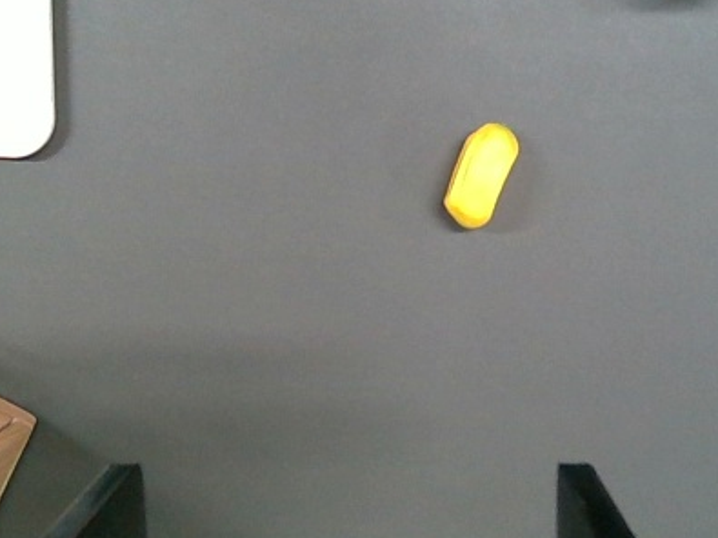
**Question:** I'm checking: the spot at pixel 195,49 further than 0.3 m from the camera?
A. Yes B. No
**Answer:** A.

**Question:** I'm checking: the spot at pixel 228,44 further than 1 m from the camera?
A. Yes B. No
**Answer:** B.

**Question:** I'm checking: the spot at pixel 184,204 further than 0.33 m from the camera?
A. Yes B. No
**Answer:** A.

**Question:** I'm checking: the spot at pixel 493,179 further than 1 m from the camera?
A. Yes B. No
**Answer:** B.

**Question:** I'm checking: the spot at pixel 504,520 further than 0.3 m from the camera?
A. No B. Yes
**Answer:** B.

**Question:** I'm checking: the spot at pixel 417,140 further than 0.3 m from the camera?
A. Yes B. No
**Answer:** A.

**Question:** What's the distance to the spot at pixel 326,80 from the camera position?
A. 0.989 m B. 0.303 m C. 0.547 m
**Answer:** C.

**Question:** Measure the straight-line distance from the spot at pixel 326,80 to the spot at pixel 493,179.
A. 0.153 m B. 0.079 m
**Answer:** A.

